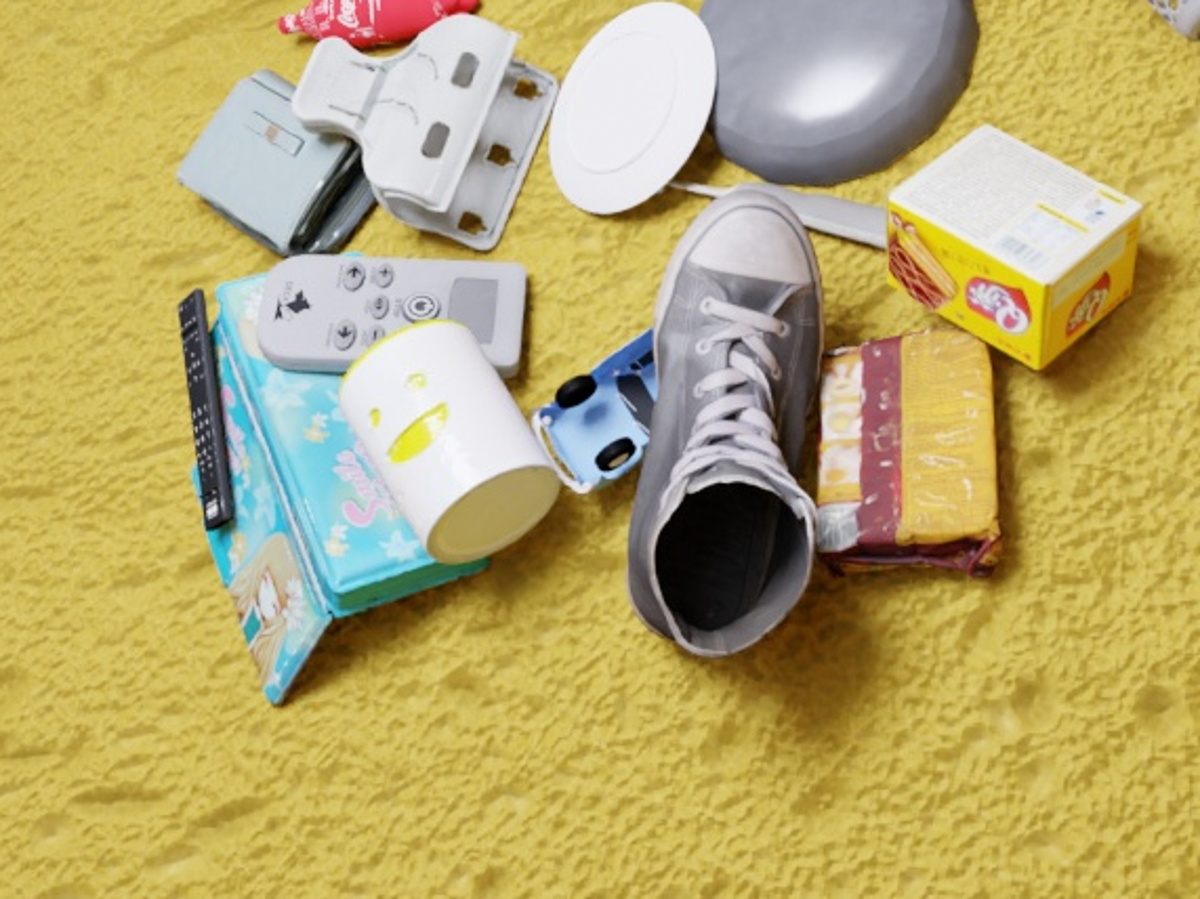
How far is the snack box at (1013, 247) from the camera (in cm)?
99.4
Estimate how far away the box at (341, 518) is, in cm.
110.7
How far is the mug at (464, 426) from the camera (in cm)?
103.5
